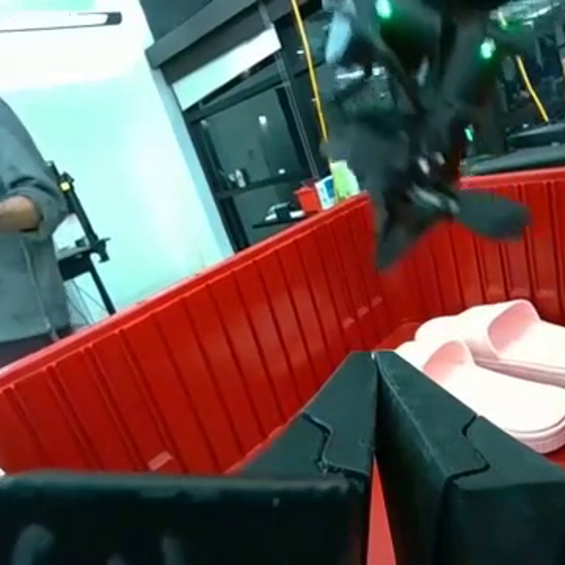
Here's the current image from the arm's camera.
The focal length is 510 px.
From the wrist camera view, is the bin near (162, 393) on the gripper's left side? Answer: Yep.
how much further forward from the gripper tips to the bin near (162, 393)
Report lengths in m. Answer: 0.316 m.
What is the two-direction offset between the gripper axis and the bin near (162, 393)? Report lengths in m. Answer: Left by 0.165 m and down by 0.200 m.
